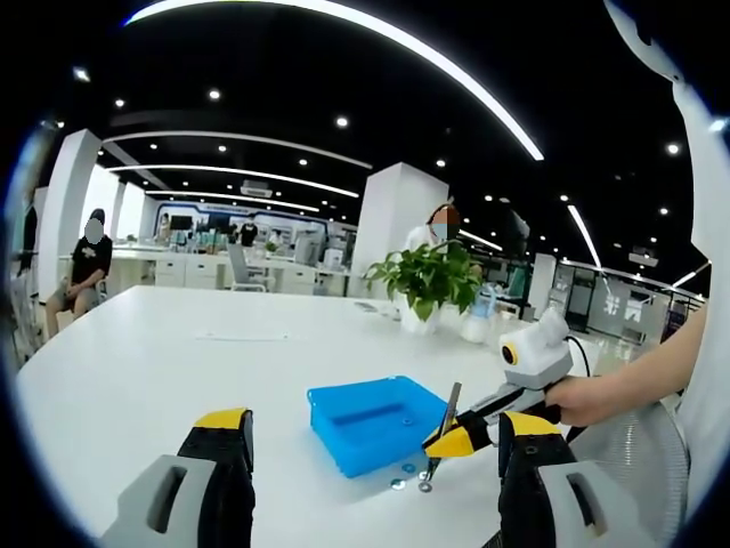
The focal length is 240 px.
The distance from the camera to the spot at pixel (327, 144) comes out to 298 centimetres.
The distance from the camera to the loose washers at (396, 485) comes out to 21 centimetres.
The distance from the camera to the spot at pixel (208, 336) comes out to 47 centimetres.
